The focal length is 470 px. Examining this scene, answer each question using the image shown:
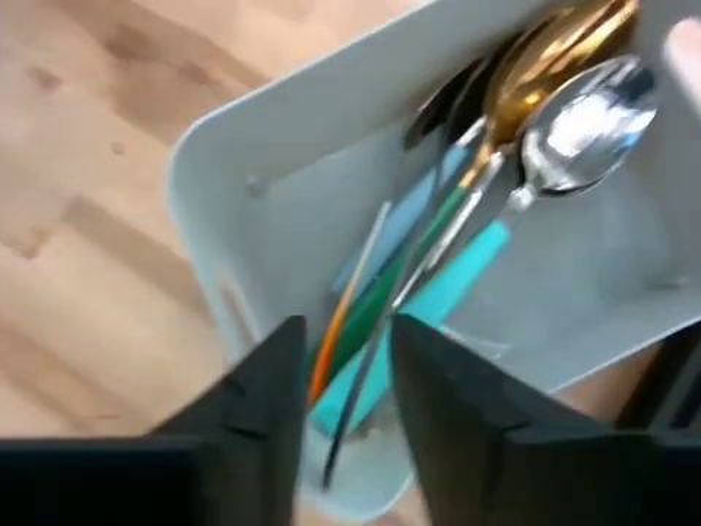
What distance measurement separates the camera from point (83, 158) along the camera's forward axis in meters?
0.237

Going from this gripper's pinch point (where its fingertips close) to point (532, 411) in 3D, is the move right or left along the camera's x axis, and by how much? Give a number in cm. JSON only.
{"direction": "right", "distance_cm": 2.2}

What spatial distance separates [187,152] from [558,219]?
0.170 metres

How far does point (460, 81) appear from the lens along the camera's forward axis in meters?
0.222

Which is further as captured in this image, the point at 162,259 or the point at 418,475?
the point at 162,259

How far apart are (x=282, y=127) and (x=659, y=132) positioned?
0.168m

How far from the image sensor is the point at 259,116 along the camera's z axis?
0.162m

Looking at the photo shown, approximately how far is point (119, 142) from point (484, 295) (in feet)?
0.652

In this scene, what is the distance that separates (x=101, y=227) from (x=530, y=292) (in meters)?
0.213

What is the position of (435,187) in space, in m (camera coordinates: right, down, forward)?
(0.038, -0.034, 0.219)

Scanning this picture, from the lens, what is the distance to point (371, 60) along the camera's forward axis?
17.1cm

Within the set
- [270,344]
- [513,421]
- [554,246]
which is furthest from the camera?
[554,246]

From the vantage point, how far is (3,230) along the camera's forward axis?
9.16 inches

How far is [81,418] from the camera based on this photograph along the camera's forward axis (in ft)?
0.734

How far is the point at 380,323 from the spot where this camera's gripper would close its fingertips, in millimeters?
98

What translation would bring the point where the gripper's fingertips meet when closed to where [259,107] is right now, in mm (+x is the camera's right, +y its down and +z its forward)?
(-33, -70, 48)

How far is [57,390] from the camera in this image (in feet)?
0.738

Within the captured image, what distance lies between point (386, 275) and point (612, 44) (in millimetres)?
134

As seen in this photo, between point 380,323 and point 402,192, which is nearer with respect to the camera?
point 380,323

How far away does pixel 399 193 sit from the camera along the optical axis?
232 millimetres

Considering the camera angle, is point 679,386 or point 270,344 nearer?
point 270,344

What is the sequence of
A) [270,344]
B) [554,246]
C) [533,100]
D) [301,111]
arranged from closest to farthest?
[270,344] < [301,111] < [533,100] < [554,246]

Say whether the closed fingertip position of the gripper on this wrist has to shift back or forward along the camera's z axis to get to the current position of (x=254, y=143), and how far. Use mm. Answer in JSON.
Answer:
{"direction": "forward", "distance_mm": 69}

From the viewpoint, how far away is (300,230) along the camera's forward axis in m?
0.233

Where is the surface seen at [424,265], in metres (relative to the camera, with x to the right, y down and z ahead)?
(0.032, 0.001, 0.212)

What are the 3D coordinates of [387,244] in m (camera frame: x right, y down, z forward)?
(0.017, -0.009, 0.224)

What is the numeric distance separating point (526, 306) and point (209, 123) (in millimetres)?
161
